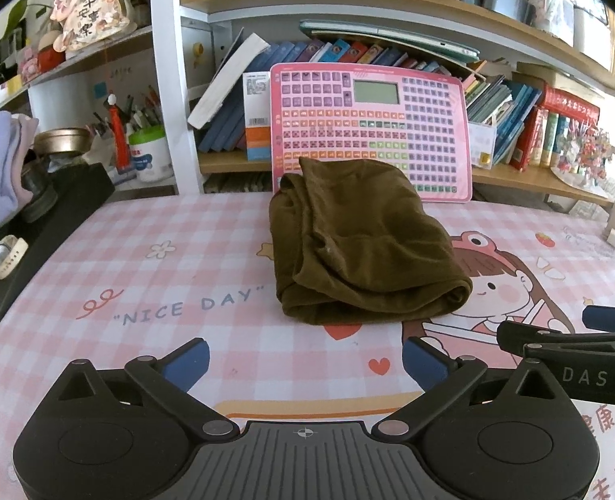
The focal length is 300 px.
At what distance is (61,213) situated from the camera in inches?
14.17

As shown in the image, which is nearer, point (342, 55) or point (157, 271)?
point (157, 271)

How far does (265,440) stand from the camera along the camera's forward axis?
0.176ft

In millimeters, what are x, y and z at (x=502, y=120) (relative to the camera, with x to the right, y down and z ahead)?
(364, -248, 438)

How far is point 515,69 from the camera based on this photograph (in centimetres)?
46.9

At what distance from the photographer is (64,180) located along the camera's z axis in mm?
414

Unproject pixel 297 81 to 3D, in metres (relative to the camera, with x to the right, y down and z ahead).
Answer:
(-0.014, -0.244, 0.386)

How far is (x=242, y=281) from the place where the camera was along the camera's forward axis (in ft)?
0.943

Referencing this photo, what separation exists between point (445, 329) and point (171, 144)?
441mm

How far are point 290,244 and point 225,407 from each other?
0.467 feet

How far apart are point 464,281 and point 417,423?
192 millimetres

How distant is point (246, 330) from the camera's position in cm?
23.8

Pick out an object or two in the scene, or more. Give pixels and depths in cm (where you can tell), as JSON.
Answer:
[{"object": "pen cup", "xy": [149, 151], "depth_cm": 47.7}, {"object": "olive-brown garment", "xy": [358, 248], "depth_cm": 24.9}, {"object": "pink keyboard-style learning board", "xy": [386, 123], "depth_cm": 40.3}, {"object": "desk mat", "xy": [210, 240], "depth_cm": 35.0}, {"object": "lilac cloth", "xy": [1, 167]}]

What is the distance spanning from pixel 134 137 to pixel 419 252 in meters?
0.518

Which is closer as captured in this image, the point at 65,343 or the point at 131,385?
the point at 131,385

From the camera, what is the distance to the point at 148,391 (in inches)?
2.68

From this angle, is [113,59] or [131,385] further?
[113,59]

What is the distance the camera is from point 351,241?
255 millimetres
